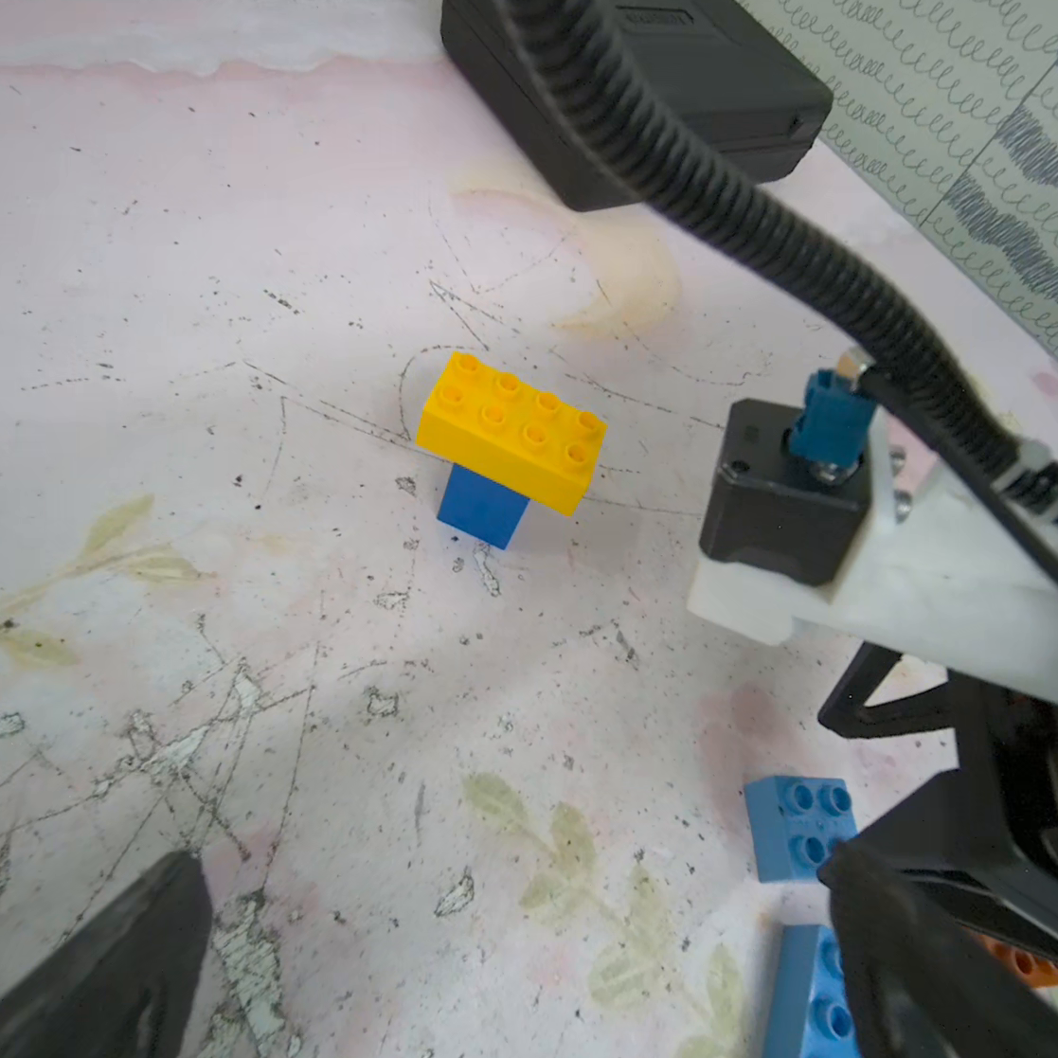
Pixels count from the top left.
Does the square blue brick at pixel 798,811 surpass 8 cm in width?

no

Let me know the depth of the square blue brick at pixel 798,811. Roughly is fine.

23 cm

